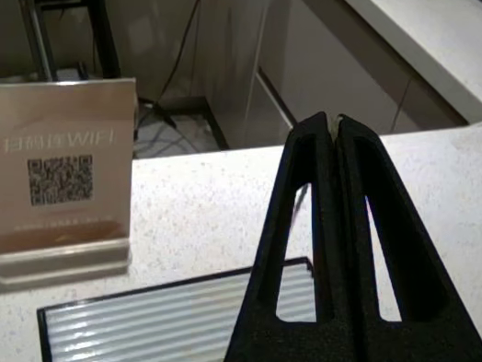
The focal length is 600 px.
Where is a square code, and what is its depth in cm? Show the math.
Location: (55, 172)
Opposite edges: (29, 183), (93, 177)
Size in pixels = √((93 - 29)² + (183 - 177)²) = 64 px
Actual size ≈ 4.4 cm
Depth = focal length × actual size / size in pixels = 600 × 4.4 / 64 = 41.2 cm
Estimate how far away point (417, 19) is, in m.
0.977
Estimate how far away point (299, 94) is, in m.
1.385
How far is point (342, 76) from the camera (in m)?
1.181
